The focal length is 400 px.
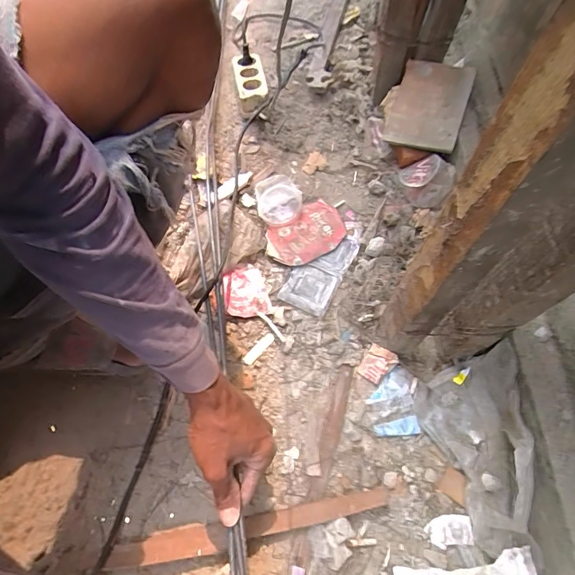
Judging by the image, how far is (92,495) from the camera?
50.1cm

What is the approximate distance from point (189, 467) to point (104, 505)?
0.357 feet

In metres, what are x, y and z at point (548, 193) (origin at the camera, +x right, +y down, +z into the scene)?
(0.177, -0.064, 0.273)

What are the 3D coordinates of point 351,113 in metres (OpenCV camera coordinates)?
(0.126, -0.344, 0.792)

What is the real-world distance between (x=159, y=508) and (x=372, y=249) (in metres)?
0.49

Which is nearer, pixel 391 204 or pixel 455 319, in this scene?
pixel 455 319

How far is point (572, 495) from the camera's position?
1.478 feet

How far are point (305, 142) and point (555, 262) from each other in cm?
52.8

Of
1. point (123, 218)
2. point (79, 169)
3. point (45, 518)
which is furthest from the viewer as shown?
point (45, 518)

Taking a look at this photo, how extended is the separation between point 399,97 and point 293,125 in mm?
203

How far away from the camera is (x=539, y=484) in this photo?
1.562ft

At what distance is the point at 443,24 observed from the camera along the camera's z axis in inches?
26.95

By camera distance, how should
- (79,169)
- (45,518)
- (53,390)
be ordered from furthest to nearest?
1. (53,390)
2. (45,518)
3. (79,169)

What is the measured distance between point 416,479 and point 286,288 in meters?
0.33

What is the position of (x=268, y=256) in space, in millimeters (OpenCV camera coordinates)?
(-31, -52, 669)

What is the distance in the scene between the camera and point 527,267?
409 millimetres

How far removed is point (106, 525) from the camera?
494mm

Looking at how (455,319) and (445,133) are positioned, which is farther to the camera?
(445,133)

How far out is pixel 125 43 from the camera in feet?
1.07

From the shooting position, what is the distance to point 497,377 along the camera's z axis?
0.54 meters

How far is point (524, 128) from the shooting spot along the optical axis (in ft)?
0.83

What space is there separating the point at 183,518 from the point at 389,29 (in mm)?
806

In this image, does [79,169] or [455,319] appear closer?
[79,169]
